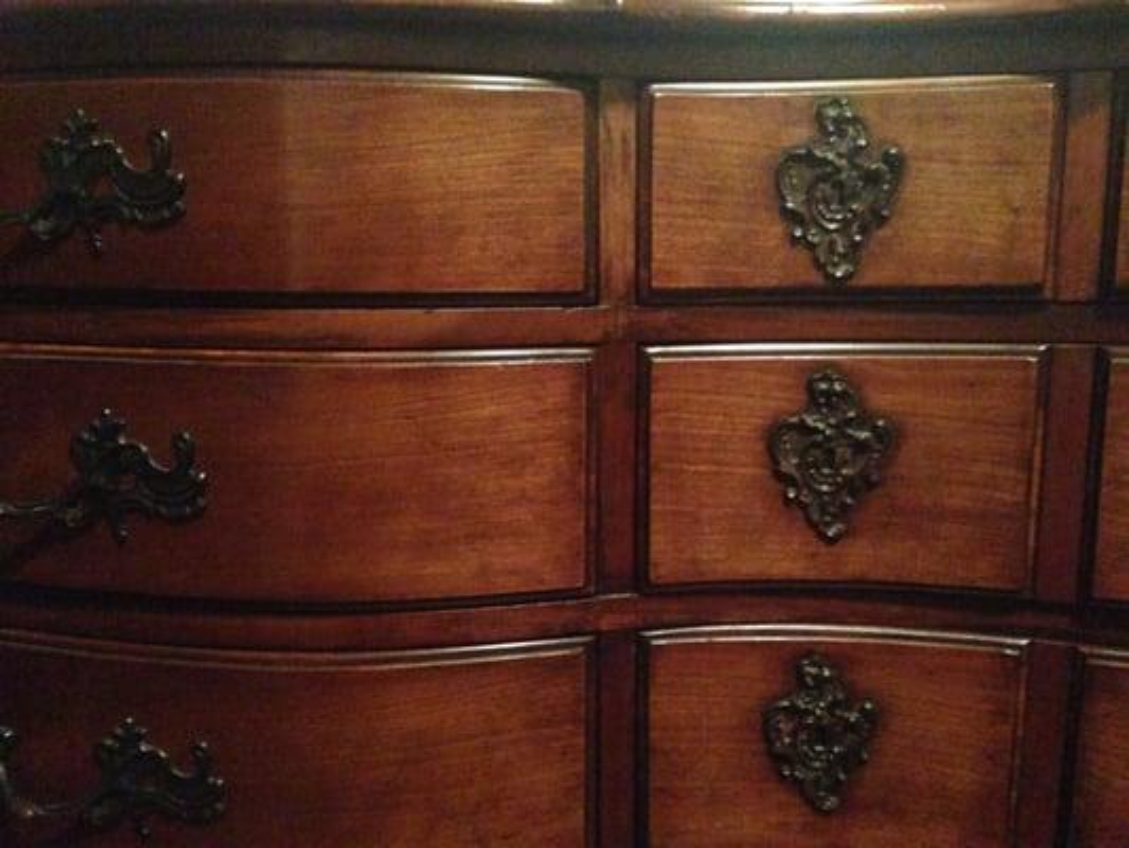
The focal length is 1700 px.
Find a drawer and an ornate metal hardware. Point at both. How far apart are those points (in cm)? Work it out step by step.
Drawer: at (894, 213), depth: about 106.0 cm
Ornate metal hardware: at (837, 189), depth: about 105.7 cm
Gap in the image plane: about 3.9 cm
Depth gap = 106.0 - 105.7 = 0.3 cm
Distance = sqrt(gap in the image plane^2 + depth gap^2) = sqrt(3.9^2 + 0.3^2) = 3.9 cm
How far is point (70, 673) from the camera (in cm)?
110.1
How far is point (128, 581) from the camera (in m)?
1.079
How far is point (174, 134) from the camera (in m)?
1.028
